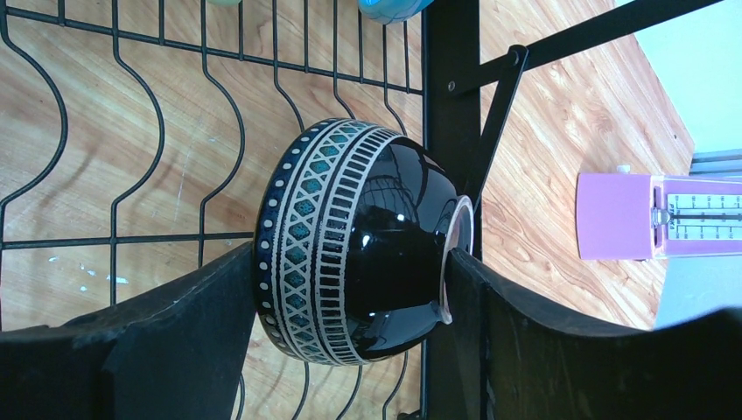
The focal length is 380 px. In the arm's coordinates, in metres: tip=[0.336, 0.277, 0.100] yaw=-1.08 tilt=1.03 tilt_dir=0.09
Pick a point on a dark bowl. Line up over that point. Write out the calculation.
Dark bowl: pixel (385, 210)
Where the gripper would land: (352, 253)
Error right in the picture ~ -0.005 m (measured parallel to the ground, though from here the point appears right of the landing spot)
Error up in the picture ~ 0.016 m
Picture right, in the arm's axes = (cos(yaw), sin(yaw)) = (cos(-1.08), sin(-1.08)) = (0.471, -0.882)
Picture up, in the arm's axes = (-sin(yaw), cos(yaw)) = (0.882, 0.471)
Move = error right * picture right + error up * picture up = -0.005 * (0.471, -0.882) + 0.016 * (0.882, 0.471) = (0.012, 0.012) m
Target = tip + move = (0.336, 0.277) + (0.012, 0.012) = (0.348, 0.289) m
Distance to move = sqrt(0.012**2 + 0.012**2) = 0.017 m
Lined up before the move (within 0.02 m)? 0.017 < 0.02, so yes
